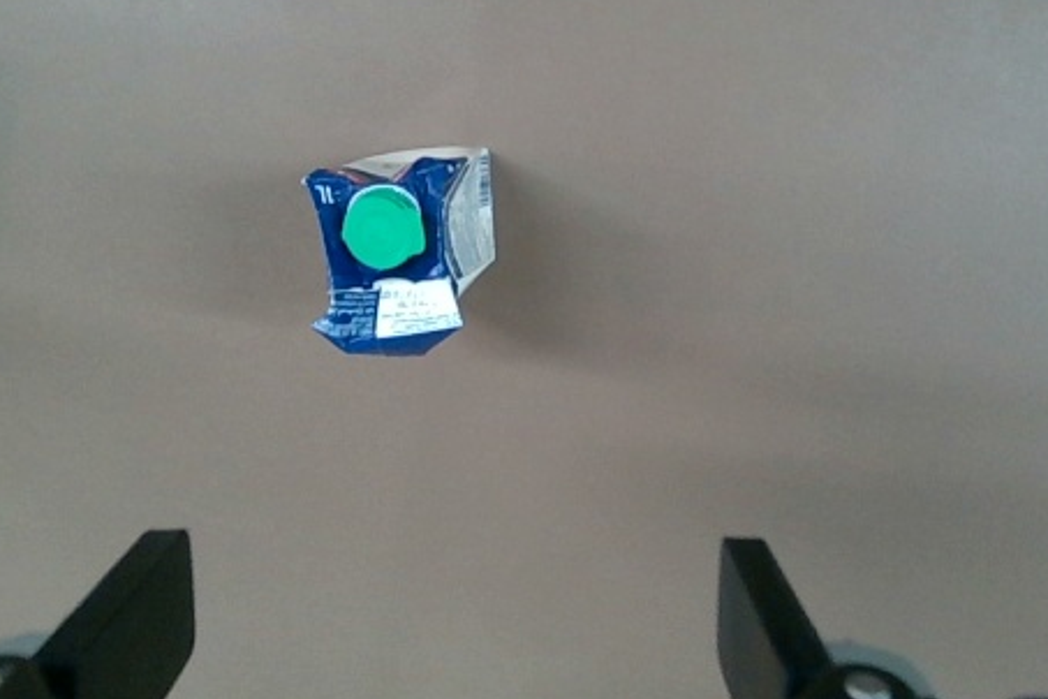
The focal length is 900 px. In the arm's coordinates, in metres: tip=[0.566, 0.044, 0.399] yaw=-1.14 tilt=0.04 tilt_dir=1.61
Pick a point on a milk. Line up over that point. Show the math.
Milk: pixel (392, 260)
Going straight down, the gripper lands at: (523, 264)
Error right in the image ≈ -0.046 m
Error up in the image ≈ 0.029 m
Image right, in the arm's axes = (cos(yaw), sin(yaw)) = (cos(-1.14), sin(-1.14)) = (0.418, -0.909)
Image up, in the arm's axes = (-sin(yaw), cos(yaw)) = (0.909, 0.418)
Move = error right × image right + error up × image up = -0.046 × (0.418, -0.909) + 0.029 × (0.909, 0.418) = (0.007, 0.054) m
Target = tip + move = (0.566, 0.044) + (0.007, 0.054) = (0.573, 0.098) m
Length of the move = √(0.007² + 0.054²) = 0.054 m
Lined up to begin with (within 0.02 m)? 0.054 ≥ 0.02, so no
